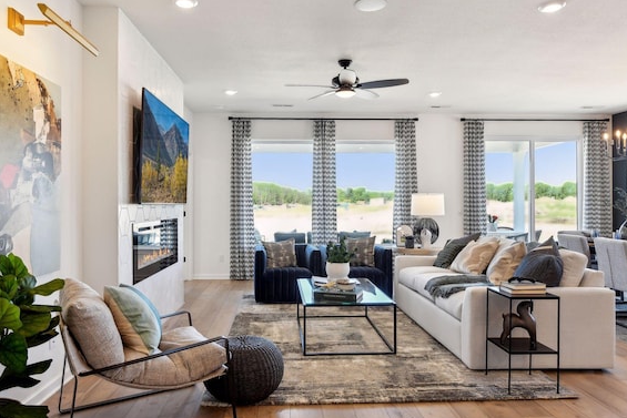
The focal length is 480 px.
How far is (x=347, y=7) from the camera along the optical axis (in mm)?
3670

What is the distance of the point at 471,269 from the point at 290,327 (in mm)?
1901

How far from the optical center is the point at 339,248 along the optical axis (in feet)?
15.2

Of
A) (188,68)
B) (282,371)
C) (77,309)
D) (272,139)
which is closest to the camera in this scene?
(77,309)

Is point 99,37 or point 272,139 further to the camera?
point 272,139

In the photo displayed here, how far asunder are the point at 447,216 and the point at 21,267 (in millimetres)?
6961

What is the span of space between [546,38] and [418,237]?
11.5ft

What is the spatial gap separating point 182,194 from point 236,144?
2.44 meters

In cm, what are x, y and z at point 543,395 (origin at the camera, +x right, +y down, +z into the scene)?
(144, 117, 302)

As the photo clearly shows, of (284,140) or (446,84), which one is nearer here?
(446,84)

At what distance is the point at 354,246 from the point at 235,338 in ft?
11.2

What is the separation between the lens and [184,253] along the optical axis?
7.63m

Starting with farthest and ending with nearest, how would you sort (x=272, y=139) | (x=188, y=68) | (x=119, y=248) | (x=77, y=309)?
(x=272, y=139) > (x=188, y=68) > (x=119, y=248) > (x=77, y=309)

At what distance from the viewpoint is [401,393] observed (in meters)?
3.02

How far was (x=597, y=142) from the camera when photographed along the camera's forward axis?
26.5ft

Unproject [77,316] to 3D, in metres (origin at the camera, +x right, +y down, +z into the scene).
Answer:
(-1.12, 0.51, 2.22)

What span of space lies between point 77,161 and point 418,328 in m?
3.37

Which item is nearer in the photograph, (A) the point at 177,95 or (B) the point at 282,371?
(B) the point at 282,371

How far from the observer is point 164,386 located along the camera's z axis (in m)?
2.44

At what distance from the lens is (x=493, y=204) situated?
8.13 meters

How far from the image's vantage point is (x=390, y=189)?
319 inches

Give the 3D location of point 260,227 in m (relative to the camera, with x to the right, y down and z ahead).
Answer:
(-0.90, 0.32, 8.00)

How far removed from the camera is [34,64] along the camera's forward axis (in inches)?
112
